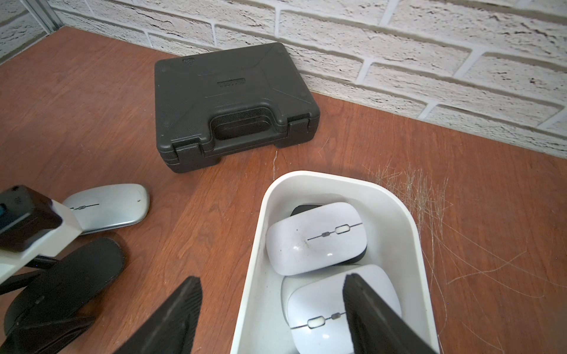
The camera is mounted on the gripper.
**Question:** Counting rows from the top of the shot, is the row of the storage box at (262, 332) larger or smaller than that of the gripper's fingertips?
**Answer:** Larger

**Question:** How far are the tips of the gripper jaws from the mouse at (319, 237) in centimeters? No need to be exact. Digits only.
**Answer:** 13

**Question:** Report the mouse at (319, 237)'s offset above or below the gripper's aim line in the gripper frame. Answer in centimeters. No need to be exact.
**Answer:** down: 6

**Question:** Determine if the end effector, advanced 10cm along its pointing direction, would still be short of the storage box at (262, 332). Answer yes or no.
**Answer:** No

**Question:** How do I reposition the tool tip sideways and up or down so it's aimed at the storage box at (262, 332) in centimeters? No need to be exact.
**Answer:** left: 1, down: 15

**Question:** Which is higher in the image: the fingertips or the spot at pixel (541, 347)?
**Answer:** The fingertips

